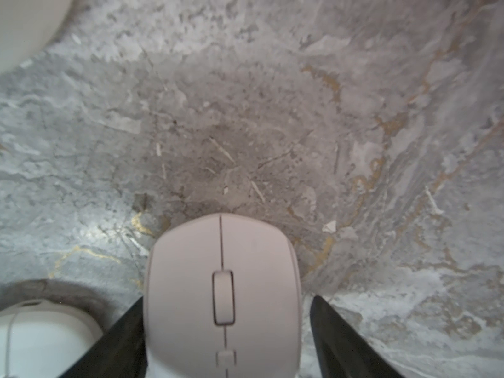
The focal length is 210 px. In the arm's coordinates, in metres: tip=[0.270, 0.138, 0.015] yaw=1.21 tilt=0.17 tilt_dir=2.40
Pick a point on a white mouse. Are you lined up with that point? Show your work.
White mouse: pixel (223, 298)
Going straight down, the gripper lands at: (233, 295)
Offset right in the image ≈ -0.005 m
Offset up in the image ≈ 0.024 m
Image right, in the arm's axes = (cos(yaw), sin(yaw)) = (cos(1.21), sin(1.21)) = (0.353, 0.936)
Image up, in the arm's axes = (-sin(yaw), cos(yaw)) = (-0.936, 0.353)
Move = offset right · image right + offset up · image up = -0.005 · (0.353, 0.936) + 0.024 · (-0.936, 0.353) = (-0.024, 0.004) m
Target = tip + move = (0.270, 0.138) + (-0.024, 0.004) = (0.246, 0.142) m
Distance to move = √((-0.024)² + 0.004²) = 0.024 m
Lined up (within 0.02 m)? 0.024 ≥ 0.02, so no
